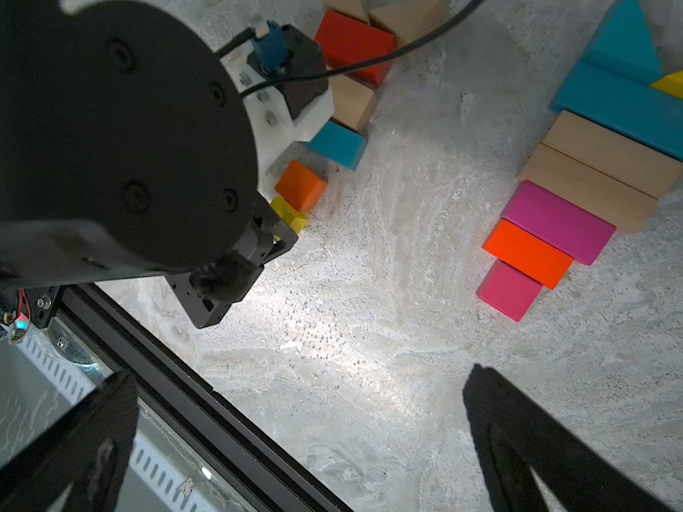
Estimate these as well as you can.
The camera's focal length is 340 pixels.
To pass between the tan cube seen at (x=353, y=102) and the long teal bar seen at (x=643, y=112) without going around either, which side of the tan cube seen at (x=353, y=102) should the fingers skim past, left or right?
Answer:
Right.
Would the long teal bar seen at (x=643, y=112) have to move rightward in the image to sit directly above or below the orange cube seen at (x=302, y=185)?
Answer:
No.
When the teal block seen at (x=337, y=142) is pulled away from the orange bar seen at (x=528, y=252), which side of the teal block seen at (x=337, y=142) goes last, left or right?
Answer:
Right.
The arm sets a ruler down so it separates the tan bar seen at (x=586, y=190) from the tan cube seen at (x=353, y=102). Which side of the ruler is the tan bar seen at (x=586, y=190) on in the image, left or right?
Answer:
Right.
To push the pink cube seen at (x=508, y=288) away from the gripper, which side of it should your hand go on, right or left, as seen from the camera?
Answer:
Left.
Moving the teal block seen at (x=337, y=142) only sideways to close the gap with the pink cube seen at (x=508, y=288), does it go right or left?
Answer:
Right.
